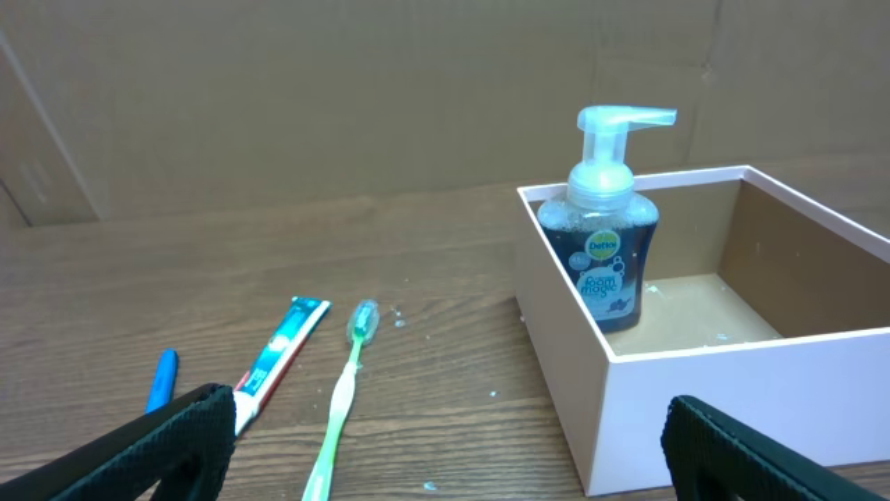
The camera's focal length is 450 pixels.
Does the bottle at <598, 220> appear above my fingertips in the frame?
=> yes
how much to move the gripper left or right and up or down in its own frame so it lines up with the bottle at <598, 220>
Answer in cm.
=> 10 centimeters to the right and 4 centimeters down
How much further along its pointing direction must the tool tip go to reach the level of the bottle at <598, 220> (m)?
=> 0.21 meters
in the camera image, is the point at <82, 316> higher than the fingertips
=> yes
